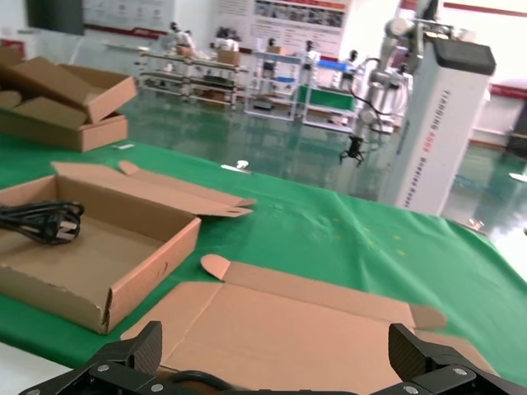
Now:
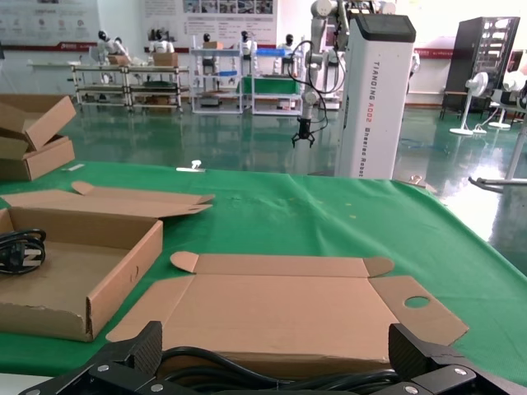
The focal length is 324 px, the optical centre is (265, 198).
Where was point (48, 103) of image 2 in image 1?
[112, 81]
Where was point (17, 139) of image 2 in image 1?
[77, 110]
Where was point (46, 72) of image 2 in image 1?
[117, 53]
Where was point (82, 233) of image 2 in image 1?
[119, 215]
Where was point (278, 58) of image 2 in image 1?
[338, 72]
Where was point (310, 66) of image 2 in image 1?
[372, 84]
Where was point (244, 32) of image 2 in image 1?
[309, 42]
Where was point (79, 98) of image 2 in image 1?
[142, 81]
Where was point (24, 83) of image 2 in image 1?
[96, 60]
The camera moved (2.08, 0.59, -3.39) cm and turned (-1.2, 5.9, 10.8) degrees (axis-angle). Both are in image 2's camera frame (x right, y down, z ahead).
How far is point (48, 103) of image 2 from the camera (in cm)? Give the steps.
Match in image 1: (112, 81)
Lens distortion: small
Without the rotation = (112, 81) rotated by (1.2, -5.9, -10.8) degrees = (46, 102)
Disparity in x = 46 - 48 = -2 px, too small to triangulate
Depth ~ 82.8 cm
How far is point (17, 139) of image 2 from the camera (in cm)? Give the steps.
Match in image 1: (77, 110)
Lens distortion: small
Without the rotation = (77, 110) rotated by (1.2, -5.9, -10.8) degrees = (13, 139)
Disparity in x = 13 - 17 = -4 px, too small to triangulate
Depth ~ 65.0 cm
